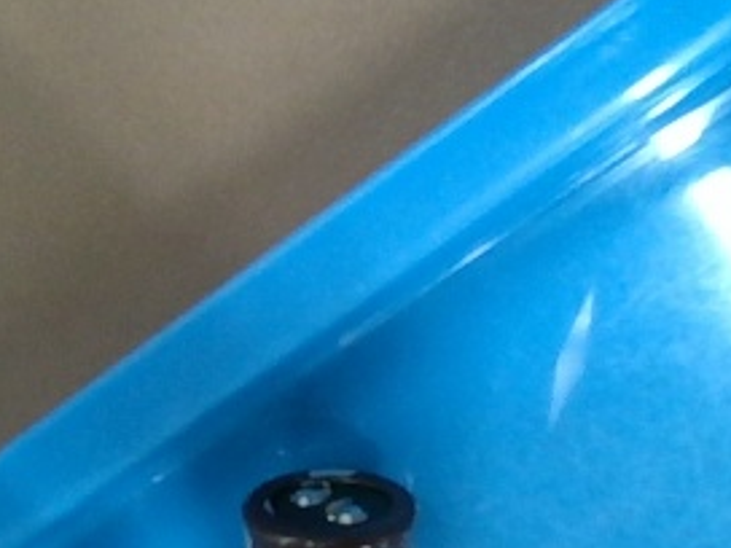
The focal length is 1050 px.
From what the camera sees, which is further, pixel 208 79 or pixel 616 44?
pixel 208 79

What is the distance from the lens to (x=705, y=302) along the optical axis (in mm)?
174

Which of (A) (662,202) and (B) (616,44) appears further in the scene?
(A) (662,202)

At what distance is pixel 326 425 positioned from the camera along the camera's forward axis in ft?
0.593

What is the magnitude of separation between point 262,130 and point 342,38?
0.019 metres

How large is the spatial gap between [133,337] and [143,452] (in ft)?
0.115

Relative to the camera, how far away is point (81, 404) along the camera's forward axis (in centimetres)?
15.2

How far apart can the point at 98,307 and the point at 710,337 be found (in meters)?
0.106

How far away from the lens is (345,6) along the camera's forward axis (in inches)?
6.73

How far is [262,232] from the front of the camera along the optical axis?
0.179 m

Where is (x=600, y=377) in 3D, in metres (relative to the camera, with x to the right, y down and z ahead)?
(0.041, 0.018, 0.178)

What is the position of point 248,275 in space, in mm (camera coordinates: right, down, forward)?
(-16, 1, 147)

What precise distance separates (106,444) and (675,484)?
0.099 m

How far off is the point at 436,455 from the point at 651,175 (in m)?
0.059

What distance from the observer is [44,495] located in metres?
0.155

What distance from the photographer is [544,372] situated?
0.178 meters

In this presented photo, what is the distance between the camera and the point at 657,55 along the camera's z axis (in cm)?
13.8

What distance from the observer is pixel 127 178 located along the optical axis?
0.586ft

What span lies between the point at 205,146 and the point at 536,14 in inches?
2.25

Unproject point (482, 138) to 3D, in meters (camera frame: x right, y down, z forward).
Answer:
(0.015, -0.017, 0.140)

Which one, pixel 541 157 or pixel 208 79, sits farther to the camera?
pixel 208 79
